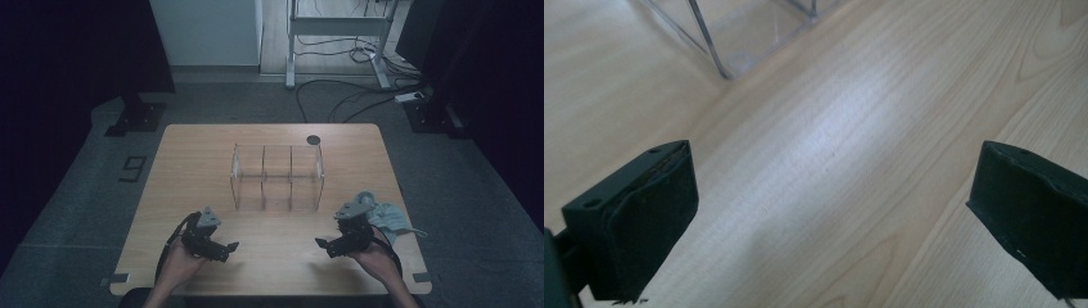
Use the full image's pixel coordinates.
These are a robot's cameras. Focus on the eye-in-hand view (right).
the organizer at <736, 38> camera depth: 8 in
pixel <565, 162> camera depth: 6 in
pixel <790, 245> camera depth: 6 in
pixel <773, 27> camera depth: 8 in
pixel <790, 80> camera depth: 7 in
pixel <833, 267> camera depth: 5 in
